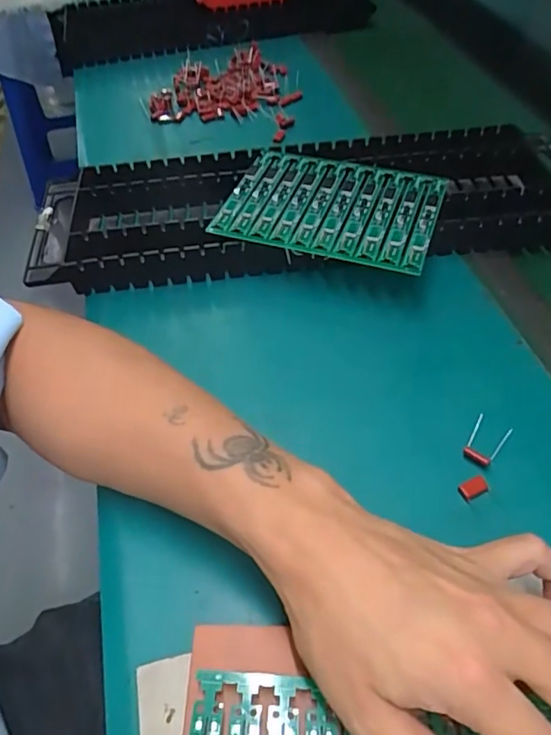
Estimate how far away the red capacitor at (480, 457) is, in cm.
33.4
